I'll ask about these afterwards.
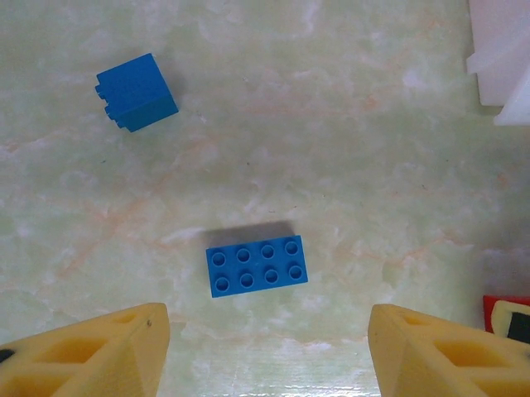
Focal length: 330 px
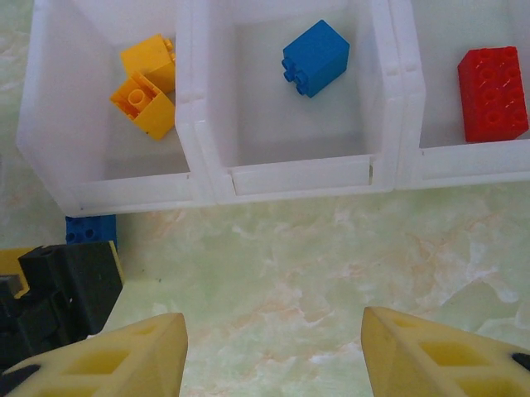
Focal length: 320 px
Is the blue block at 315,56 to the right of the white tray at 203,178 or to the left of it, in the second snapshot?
right
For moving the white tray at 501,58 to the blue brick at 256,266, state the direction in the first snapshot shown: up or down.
down
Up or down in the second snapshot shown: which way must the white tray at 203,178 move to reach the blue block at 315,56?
up
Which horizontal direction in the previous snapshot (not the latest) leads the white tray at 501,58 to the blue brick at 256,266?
left
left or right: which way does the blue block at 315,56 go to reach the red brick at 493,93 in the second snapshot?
right
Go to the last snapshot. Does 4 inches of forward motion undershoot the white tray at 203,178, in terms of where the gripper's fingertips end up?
yes
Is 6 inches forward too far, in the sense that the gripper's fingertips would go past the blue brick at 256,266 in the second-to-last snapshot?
yes
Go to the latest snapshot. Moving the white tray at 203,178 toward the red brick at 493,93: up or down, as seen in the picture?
up
